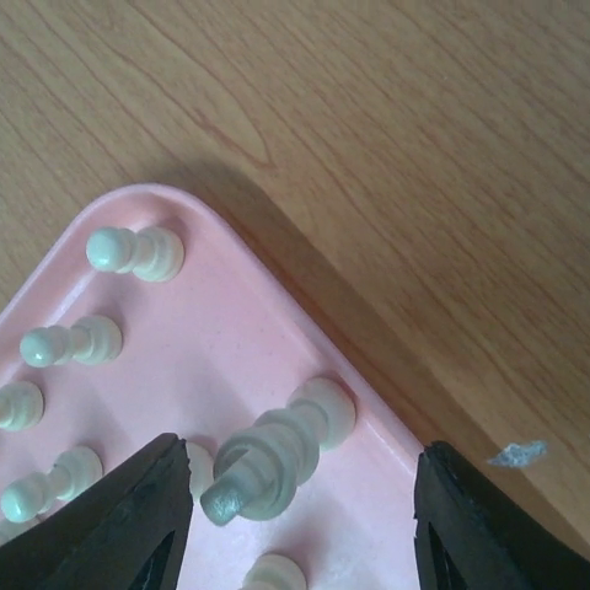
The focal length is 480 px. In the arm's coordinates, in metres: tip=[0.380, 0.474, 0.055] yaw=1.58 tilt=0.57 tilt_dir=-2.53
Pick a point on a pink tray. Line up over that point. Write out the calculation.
Pink tray: at (220, 344)
Where the gripper would land: (307, 464)
Offset right in the picture: about -0.038 m
Offset up in the picture: about 0.019 m
Picture right, in the arm's axes = (cos(yaw), sin(yaw)) = (cos(1.58), sin(1.58)) = (-0.009, 1.000)
Picture up, in the arm's axes = (-sin(yaw), cos(yaw)) = (-1.000, -0.009)
Move = offset right * picture right + offset up * picture up = -0.038 * (-0.009, 1.000) + 0.019 * (-1.000, -0.009) = (-0.019, -0.038) m
New position = tip + move = (0.380, 0.474) + (-0.019, -0.038) = (0.361, 0.436) m
Length of the move = sqrt((-0.019)^2 + (-0.038)^2) = 0.042 m
Lined up before the move (within 0.02 m)? 0.042 >= 0.02, so no
